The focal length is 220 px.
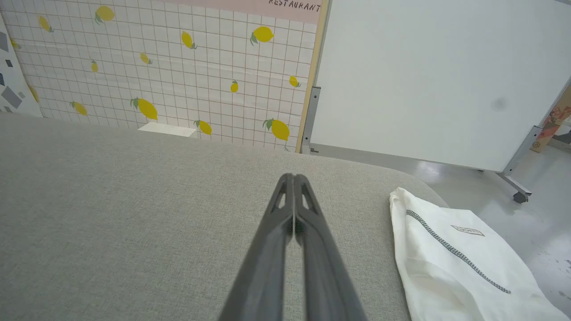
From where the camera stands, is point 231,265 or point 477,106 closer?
point 231,265

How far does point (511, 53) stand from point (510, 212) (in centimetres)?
72.7

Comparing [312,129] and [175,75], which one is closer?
[175,75]

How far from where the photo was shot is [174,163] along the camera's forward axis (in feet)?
1.19

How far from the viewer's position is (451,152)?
1135mm

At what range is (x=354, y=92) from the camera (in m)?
1.02

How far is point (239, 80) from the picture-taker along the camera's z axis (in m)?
0.88

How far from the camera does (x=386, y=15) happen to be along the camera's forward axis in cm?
85.5

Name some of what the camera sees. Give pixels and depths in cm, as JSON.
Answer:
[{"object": "garment", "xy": [450, 258], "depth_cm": 25.5}]

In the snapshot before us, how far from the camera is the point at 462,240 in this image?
0.938 ft

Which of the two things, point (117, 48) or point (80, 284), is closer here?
point (80, 284)

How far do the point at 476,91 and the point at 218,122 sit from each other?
46.29 inches

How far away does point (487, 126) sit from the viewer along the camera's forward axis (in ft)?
3.44

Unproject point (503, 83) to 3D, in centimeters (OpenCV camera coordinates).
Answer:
(98.1, -34.3, 94.3)

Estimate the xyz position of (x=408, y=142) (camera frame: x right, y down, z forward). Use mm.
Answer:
(641, -90, 1130)

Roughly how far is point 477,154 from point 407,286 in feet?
4.18

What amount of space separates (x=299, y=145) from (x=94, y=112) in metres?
0.97

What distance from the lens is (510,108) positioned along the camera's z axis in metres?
0.99
